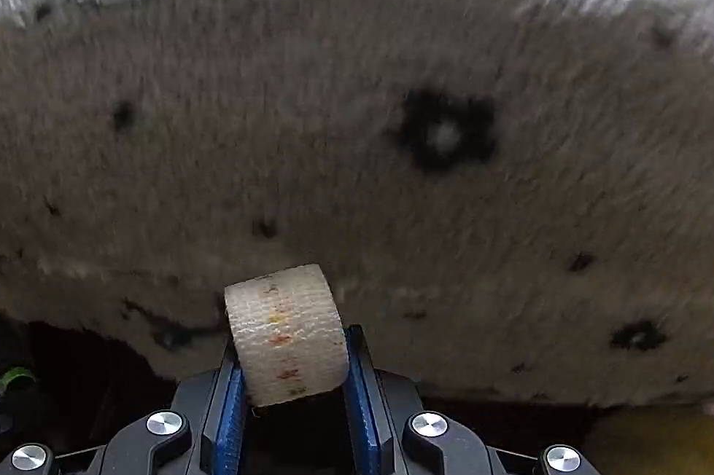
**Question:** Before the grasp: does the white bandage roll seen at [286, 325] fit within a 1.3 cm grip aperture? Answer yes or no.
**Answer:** no

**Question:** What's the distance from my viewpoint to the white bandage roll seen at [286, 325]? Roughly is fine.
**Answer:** 10 cm

